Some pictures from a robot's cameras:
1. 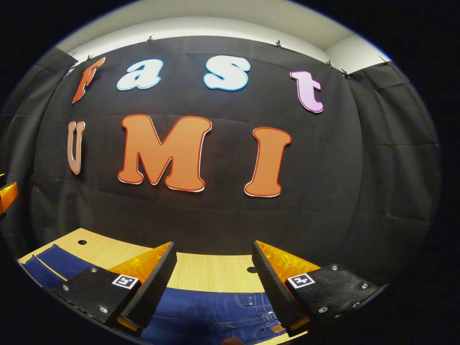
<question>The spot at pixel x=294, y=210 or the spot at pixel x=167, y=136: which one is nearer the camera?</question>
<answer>The spot at pixel x=167, y=136</answer>
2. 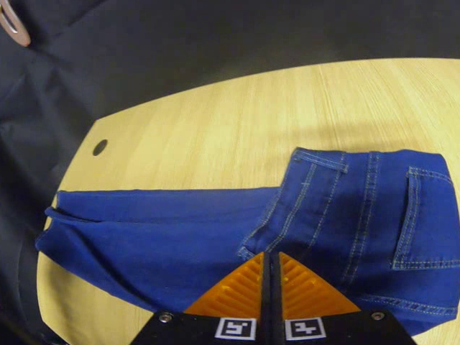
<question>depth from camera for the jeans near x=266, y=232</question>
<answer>~21.5 centimetres</answer>
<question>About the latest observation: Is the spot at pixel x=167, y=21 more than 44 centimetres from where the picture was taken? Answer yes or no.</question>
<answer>No</answer>
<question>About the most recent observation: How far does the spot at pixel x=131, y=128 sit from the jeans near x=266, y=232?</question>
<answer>~42.0 centimetres</answer>
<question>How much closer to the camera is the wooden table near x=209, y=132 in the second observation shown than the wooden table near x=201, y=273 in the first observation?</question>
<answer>14.3 centimetres</answer>
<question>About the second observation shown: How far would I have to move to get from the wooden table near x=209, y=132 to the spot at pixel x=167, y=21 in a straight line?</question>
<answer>~23.8 centimetres</answer>
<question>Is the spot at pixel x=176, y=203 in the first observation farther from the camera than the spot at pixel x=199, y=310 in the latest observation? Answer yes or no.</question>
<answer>Yes</answer>
